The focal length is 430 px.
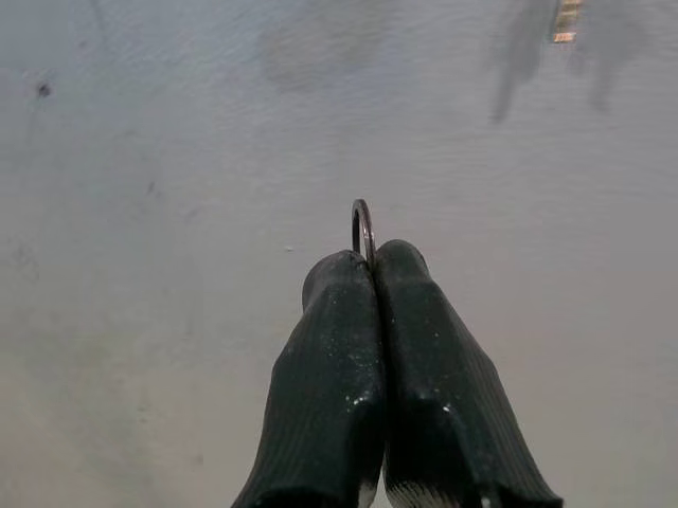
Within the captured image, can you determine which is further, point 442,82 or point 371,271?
point 442,82

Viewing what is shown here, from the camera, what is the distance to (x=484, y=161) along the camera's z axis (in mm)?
249

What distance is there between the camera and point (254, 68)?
239mm

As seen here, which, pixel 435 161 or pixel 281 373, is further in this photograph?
pixel 435 161

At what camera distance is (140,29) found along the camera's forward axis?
23.5 centimetres

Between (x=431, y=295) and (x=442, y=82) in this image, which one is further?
(x=442, y=82)

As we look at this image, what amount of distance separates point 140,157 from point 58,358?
229 mm

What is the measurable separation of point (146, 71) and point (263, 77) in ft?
0.222

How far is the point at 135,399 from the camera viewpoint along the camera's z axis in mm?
402

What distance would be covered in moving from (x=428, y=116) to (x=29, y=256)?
309 mm

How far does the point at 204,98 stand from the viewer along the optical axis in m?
0.251

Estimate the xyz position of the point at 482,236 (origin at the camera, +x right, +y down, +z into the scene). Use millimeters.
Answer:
(91, -7, 273)

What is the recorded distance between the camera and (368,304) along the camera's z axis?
7.2 centimetres

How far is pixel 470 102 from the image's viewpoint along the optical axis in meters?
0.234

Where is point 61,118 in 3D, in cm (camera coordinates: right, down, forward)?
(-17.1, -8.0, 26.8)

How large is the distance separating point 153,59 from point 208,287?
0.157m

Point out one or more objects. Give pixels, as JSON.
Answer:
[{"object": "key ring", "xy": [362, 228]}]

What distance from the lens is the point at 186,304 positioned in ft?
1.092
